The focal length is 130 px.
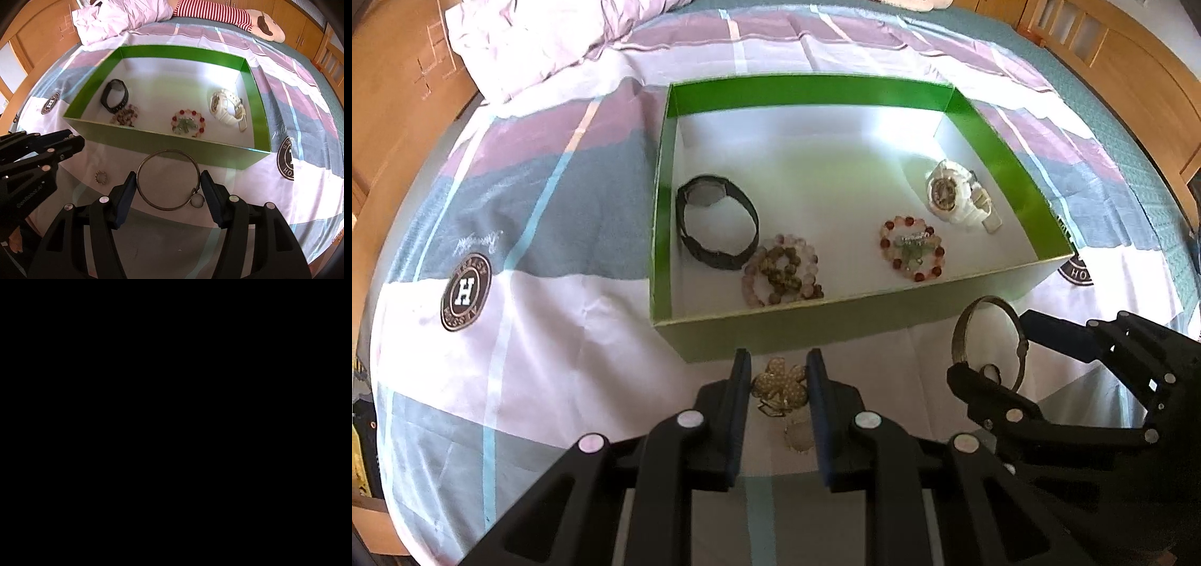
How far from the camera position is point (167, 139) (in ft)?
0.438

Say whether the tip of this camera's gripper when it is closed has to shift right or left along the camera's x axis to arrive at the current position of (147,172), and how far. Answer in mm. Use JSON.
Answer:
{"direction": "left", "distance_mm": 33}

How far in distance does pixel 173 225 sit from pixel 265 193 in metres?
0.150

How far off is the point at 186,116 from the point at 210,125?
4.3 centimetres

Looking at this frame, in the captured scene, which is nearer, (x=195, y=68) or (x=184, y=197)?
(x=184, y=197)

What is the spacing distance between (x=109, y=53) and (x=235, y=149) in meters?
0.477

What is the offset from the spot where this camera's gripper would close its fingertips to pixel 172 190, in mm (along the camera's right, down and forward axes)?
(2, 32, 42)

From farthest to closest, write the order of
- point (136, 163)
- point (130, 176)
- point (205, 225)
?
point (136, 163)
point (205, 225)
point (130, 176)

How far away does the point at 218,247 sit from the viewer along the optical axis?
0.129 m

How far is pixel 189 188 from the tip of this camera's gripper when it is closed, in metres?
0.057

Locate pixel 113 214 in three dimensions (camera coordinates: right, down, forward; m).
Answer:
(-0.034, 0.045, 0.065)

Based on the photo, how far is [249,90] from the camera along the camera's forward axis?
7.28 inches

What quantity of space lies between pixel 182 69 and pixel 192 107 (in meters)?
0.105

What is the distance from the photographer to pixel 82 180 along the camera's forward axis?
0.576ft

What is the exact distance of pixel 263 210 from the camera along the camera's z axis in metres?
0.061

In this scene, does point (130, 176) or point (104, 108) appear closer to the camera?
point (130, 176)

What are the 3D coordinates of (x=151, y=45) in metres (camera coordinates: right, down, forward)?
(-0.037, -0.195, 0.220)

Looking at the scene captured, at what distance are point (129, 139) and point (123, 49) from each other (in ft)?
0.737

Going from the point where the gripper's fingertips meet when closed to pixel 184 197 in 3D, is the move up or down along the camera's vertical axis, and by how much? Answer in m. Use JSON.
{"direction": "down", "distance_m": 0.041}

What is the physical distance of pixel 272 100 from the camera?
223 mm

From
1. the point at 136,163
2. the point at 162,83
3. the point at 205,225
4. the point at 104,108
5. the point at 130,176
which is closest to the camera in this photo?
the point at 130,176

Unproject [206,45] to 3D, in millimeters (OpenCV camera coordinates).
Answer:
(124, -317, 350)

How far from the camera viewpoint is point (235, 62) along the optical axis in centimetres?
21.2

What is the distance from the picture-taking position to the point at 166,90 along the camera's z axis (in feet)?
0.823

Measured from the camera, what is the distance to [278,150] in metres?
0.181

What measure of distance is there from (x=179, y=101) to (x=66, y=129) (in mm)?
192
